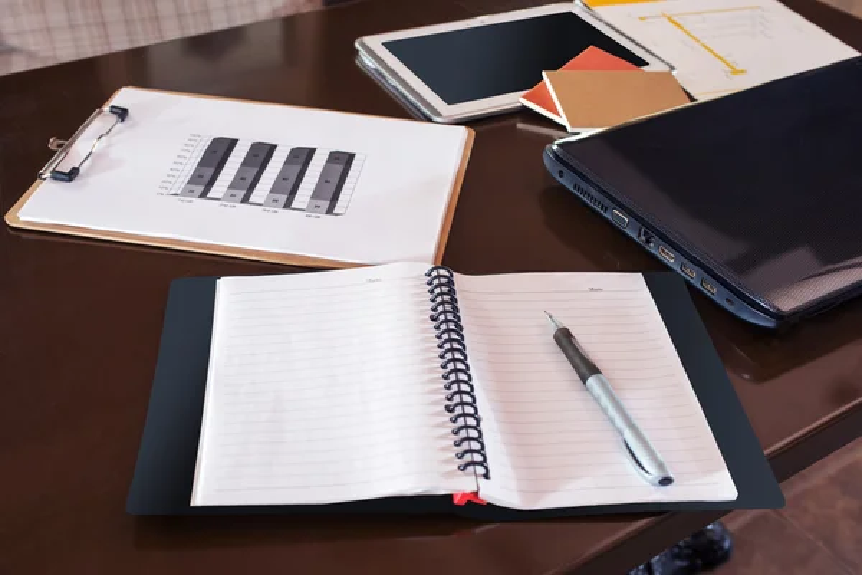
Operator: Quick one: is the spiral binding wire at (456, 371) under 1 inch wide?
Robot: Yep.
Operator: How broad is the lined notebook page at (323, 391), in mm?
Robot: About 140 millimetres, judging by the image.
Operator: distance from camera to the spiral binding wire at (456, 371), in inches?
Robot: The depth is 28.1 inches.
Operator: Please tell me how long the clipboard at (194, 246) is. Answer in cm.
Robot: around 29.7 centimetres
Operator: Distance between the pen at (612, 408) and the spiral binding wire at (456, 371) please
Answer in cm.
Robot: My estimate is 9.2 centimetres.
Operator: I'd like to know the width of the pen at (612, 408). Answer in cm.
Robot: That'd be about 1.1 centimetres.
